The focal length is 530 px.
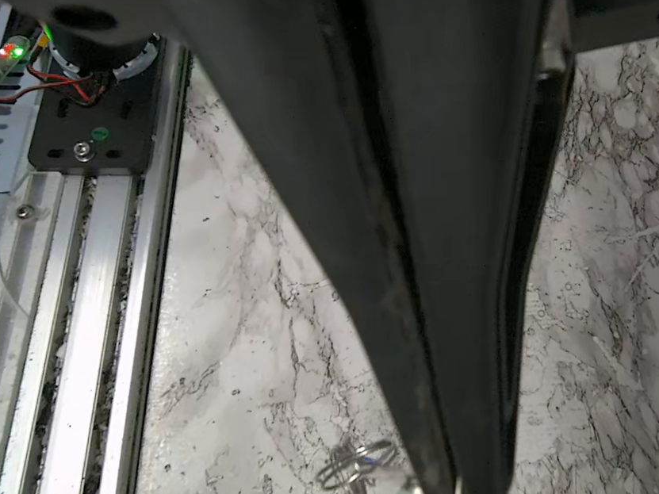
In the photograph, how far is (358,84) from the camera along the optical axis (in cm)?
6.2

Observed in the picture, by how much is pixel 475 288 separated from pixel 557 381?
325mm

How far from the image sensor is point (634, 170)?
0.406 meters

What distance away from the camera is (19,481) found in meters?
0.349

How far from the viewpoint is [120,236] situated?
0.403m

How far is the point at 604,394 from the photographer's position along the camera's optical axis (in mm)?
339

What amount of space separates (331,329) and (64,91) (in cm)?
25.0

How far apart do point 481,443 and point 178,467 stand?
0.306m

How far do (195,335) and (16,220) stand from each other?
0.136m

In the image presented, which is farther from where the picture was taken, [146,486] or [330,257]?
[146,486]

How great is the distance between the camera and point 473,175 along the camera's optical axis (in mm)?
58

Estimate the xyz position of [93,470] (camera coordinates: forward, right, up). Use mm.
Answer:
(353, -127, -119)

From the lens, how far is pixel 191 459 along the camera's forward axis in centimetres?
34.5

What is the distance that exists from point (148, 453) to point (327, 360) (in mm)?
109

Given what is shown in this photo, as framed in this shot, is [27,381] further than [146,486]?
Yes

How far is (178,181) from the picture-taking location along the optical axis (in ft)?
1.371

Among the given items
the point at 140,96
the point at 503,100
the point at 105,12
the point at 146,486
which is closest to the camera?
the point at 503,100

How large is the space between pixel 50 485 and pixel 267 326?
0.443ft

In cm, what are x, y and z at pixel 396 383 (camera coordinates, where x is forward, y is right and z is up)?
(7.2, 0.9, -1.7)

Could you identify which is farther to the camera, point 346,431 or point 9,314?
point 9,314

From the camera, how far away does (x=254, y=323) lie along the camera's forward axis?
1.228 feet

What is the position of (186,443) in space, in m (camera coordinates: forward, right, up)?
(0.349, -0.078, -0.108)

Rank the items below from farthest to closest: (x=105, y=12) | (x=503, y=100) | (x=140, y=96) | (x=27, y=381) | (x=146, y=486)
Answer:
(x=140, y=96)
(x=27, y=381)
(x=146, y=486)
(x=105, y=12)
(x=503, y=100)
